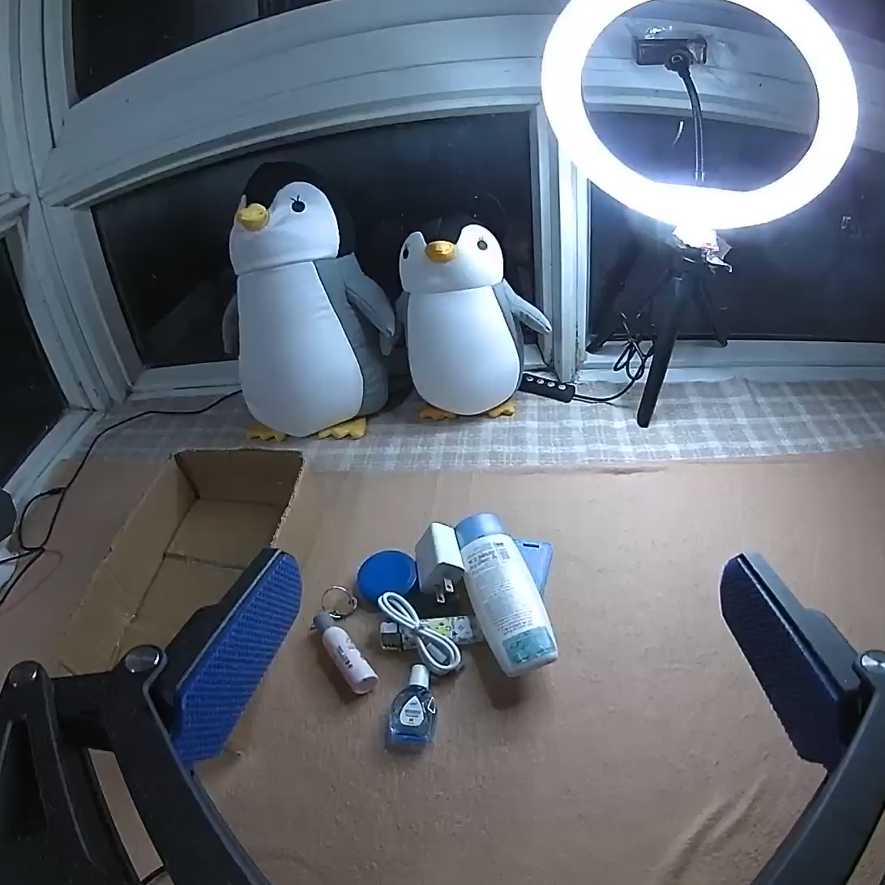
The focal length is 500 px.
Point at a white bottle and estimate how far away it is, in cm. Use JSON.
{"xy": [504, 595], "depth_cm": 32.8}
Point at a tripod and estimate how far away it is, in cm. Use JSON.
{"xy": [689, 269], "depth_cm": 47.6}
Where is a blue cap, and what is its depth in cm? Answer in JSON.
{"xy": [386, 573], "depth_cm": 37.3}
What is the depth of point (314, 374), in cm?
49.0
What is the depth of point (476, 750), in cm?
26.6
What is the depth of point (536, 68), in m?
0.387
